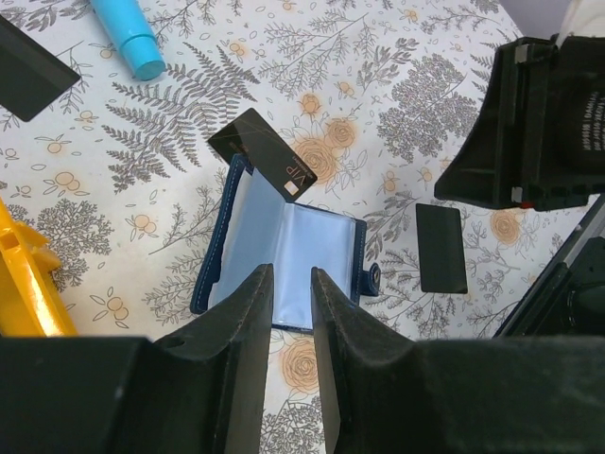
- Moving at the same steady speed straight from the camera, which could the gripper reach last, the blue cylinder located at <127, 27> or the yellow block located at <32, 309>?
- The blue cylinder
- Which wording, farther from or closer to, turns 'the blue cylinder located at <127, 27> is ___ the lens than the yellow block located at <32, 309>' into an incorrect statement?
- Closer to
